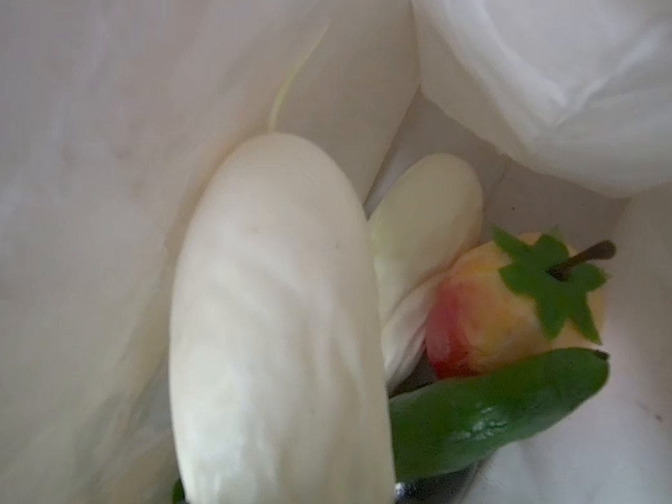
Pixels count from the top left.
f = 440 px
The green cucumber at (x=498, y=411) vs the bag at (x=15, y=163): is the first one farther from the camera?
Yes
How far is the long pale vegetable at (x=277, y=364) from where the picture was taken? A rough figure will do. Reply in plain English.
About 3 inches.
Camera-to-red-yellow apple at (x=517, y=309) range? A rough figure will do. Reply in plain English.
About 5 inches from the camera.
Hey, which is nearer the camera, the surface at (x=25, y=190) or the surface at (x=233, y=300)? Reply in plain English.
The surface at (x=25, y=190) is the nearer one.
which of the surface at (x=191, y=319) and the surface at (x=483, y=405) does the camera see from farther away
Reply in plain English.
The surface at (x=483, y=405) lies farther out.
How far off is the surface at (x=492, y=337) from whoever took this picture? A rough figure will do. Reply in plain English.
Around 5 inches.
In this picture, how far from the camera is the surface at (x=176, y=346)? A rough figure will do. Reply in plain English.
3 inches from the camera.
